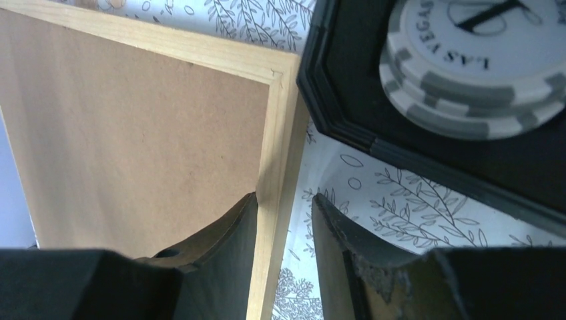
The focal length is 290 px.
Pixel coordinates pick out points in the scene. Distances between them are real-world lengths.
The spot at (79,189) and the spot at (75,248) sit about 11.6cm from each other.
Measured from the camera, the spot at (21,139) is 36.3cm away.
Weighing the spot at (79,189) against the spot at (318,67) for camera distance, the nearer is the spot at (318,67).
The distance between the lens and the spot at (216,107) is 15.9cm.
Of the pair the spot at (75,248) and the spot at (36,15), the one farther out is the spot at (75,248).
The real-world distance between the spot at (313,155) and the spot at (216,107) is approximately 6.0cm.
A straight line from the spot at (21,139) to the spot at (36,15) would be 20.8cm long.
